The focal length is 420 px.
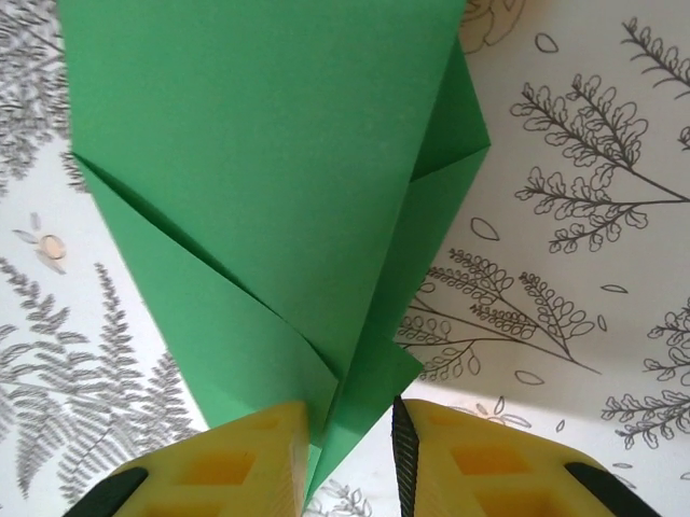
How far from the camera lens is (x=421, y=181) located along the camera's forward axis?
78 mm

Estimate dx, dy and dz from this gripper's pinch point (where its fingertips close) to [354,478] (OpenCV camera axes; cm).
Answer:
(0.1, 2.7, 2.5)

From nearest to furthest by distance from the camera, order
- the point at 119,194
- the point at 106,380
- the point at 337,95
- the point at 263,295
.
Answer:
the point at 337,95 < the point at 263,295 < the point at 119,194 < the point at 106,380

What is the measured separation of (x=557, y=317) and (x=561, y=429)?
0.095 ft

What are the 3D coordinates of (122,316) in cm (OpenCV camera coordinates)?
(-6.6, 1.7, 12.3)

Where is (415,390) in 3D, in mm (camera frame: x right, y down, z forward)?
(17, 33, 106)

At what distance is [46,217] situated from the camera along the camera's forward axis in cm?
11.9

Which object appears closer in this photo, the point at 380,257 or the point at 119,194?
the point at 380,257

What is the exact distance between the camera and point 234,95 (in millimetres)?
69

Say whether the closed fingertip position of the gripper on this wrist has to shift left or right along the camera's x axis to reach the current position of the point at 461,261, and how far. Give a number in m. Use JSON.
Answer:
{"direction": "right", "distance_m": 0.024}

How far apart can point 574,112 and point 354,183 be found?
0.157 ft

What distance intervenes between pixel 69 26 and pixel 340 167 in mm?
79

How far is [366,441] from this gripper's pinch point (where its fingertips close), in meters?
0.026

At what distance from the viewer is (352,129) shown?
6.2cm

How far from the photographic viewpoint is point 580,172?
0.271ft

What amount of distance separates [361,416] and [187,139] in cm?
6.6

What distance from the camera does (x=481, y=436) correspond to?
0.071m

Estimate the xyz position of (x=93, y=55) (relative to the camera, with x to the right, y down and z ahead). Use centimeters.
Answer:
(-5.6, -4.4, 9.1)

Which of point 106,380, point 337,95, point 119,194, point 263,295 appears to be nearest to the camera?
point 337,95

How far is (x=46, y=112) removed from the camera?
4.29 inches

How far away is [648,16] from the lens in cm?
7.3

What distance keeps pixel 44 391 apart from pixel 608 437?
0.169 m

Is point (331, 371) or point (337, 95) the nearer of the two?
point (337, 95)

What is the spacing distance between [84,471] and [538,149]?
0.577 ft

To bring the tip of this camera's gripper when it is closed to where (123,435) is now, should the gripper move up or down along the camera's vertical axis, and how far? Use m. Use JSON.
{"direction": "down", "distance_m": 0.023}

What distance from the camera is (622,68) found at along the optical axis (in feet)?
0.250
